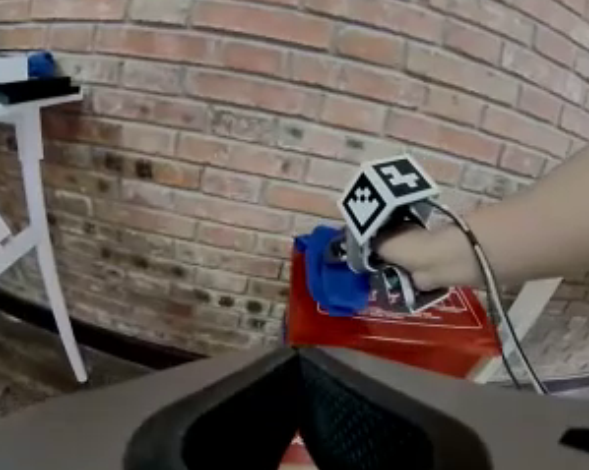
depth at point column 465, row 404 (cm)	7
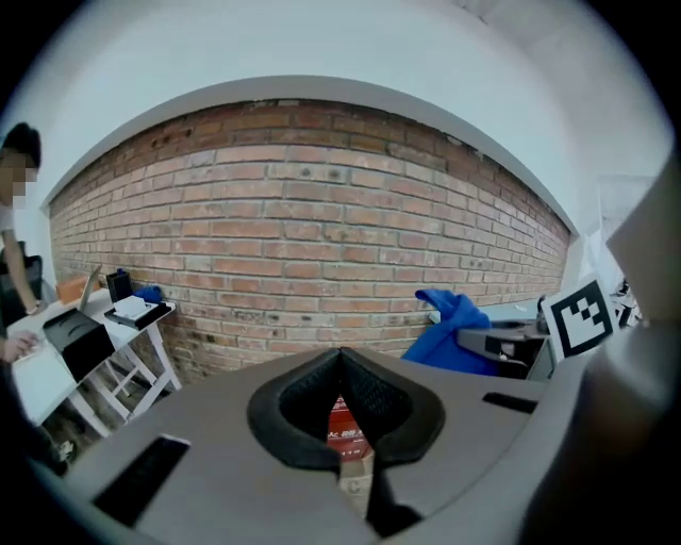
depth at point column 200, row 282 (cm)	45
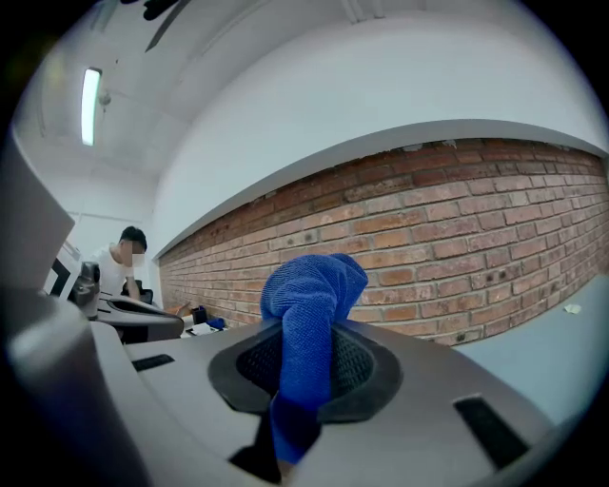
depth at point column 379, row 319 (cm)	42
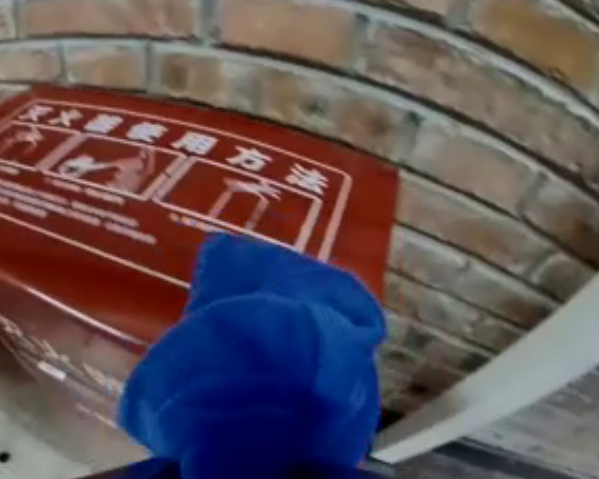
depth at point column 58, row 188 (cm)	15
